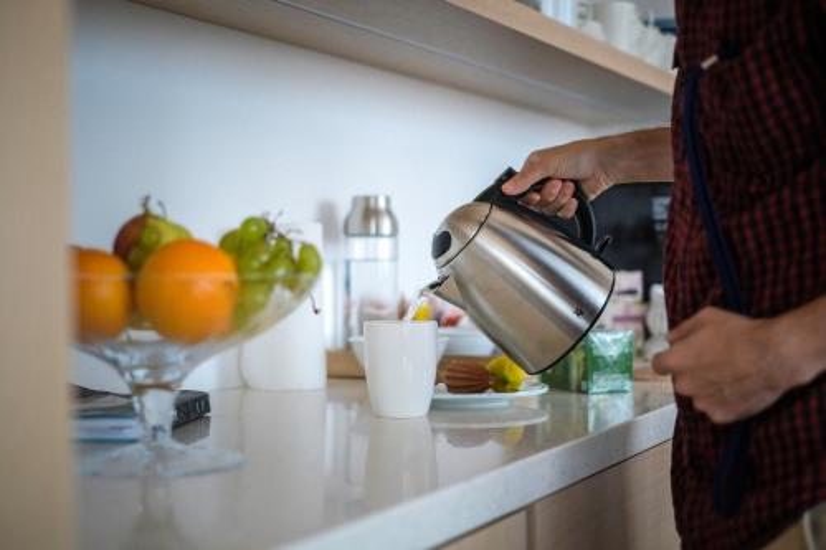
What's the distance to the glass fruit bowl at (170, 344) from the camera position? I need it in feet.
4.3
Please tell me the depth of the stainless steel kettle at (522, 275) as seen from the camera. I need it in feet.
5.2
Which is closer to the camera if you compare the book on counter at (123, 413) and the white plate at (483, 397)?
book on counter
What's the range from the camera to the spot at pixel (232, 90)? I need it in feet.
6.4
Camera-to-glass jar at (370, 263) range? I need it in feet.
7.1
